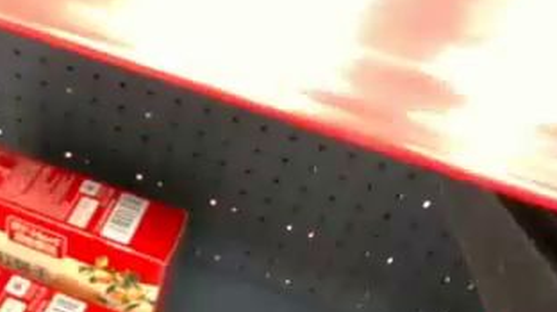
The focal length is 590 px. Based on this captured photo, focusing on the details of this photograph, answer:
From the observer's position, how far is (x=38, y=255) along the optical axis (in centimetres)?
44.0

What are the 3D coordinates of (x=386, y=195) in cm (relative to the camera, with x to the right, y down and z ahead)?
(8.6, 3.3, 49.7)

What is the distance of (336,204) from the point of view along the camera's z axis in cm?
51.3

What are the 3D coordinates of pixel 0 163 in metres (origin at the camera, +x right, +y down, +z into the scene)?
(-0.227, 0.005, 0.451)

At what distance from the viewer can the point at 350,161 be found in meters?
0.485

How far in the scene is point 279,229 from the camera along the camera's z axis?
1.781ft

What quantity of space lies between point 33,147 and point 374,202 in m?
0.320

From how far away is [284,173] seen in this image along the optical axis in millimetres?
505

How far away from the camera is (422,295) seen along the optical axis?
55.4 cm

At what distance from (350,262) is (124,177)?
22.4cm

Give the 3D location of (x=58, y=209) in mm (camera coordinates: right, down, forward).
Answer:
(-170, 41, 432)

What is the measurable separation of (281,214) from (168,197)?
107 millimetres

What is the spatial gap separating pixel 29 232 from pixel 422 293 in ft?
1.146

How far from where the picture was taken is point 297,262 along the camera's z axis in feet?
1.852

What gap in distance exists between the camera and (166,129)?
0.501 m

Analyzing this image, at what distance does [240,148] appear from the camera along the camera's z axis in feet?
1.637
